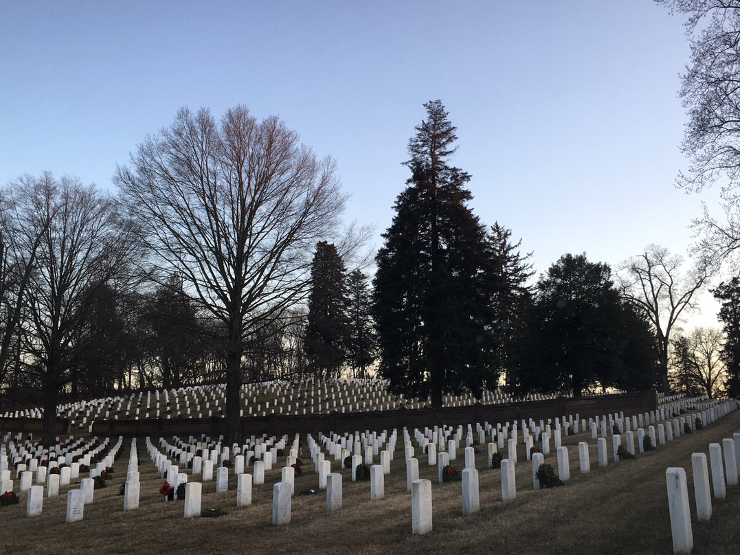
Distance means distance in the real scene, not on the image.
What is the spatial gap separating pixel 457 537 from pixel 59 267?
71.0 ft

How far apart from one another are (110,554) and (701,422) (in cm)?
1892

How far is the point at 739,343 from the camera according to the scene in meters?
41.0

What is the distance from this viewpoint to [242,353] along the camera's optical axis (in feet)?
58.7

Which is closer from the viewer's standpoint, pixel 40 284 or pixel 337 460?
pixel 337 460

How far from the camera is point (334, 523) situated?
702 centimetres

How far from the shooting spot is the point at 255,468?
1055 cm

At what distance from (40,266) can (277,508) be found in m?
19.0

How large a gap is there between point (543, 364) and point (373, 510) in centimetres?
3005

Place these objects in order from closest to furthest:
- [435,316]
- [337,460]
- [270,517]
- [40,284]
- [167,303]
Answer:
[270,517]
[337,460]
[167,303]
[40,284]
[435,316]

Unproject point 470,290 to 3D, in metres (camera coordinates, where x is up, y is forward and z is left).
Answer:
(-0.68, 28.86, -5.36)

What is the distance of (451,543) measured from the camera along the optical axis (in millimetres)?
5707

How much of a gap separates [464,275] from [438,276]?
151cm

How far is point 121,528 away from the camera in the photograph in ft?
24.6

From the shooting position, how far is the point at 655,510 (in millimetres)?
6416

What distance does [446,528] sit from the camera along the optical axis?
636 centimetres

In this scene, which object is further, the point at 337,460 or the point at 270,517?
the point at 337,460

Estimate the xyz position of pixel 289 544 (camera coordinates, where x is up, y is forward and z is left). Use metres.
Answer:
(-3.05, 6.16, 0.92)

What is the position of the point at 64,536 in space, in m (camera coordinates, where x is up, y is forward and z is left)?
(-3.48, 7.26, 4.11)

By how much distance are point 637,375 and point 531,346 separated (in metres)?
8.61

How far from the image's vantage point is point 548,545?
5.43 metres

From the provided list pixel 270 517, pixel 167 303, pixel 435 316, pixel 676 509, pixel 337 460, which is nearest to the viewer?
pixel 676 509

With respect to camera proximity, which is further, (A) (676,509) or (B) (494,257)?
(B) (494,257)
